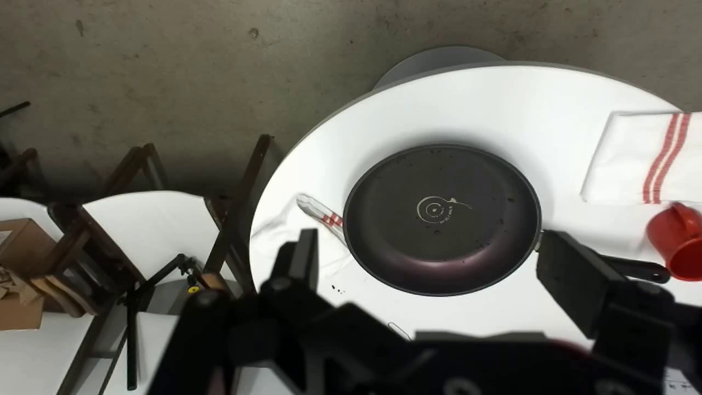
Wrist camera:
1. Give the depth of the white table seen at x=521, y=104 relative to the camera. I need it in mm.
It's about 589 mm away.
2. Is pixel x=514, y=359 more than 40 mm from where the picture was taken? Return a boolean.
True
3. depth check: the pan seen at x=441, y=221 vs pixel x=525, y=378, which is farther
The pan seen at x=441, y=221, by depth.
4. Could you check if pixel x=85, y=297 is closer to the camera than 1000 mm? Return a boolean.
False
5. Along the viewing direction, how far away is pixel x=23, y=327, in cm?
Its depth is about 139.0 cm.
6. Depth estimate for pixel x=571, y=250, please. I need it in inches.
Its depth is about 5.6 in.
